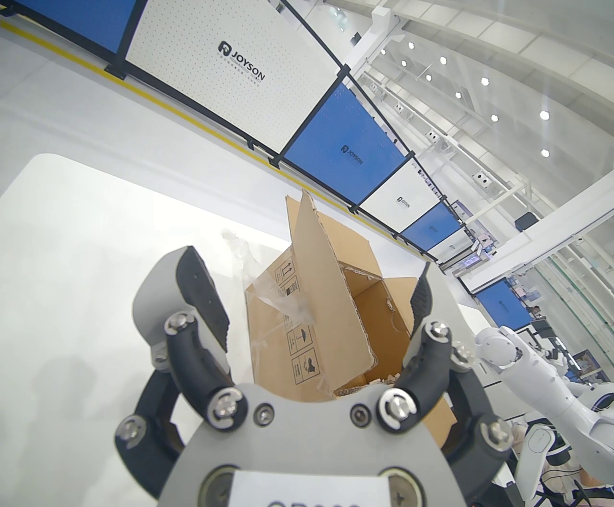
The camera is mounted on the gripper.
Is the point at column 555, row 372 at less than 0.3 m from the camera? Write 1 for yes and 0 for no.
0

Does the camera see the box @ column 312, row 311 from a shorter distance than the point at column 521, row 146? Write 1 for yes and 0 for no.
1

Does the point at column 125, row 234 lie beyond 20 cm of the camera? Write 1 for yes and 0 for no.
1

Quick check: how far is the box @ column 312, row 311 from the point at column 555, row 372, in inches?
25.7 in.

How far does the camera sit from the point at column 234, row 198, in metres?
1.719 m.

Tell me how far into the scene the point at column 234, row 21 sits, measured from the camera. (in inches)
62.5 in.

